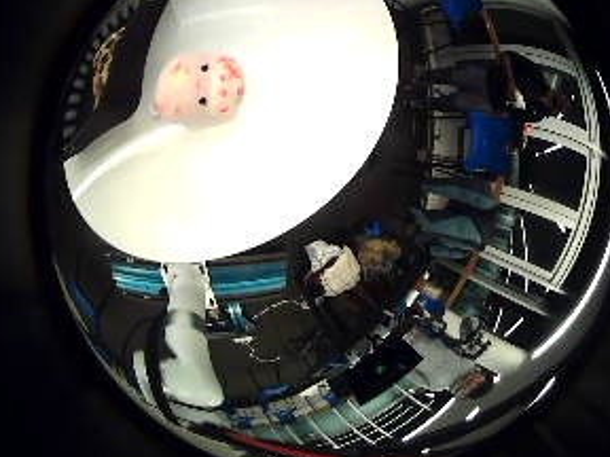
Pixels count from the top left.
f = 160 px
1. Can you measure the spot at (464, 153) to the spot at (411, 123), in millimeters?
Looks like 836mm.
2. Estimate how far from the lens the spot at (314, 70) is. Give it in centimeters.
Close to 22.0cm.
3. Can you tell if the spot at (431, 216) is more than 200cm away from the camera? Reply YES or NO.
NO
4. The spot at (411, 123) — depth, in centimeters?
It's roughly 126.2cm from the lens.
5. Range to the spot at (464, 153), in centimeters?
About 72.7cm.
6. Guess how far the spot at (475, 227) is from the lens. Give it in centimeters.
72.5cm, roughly.
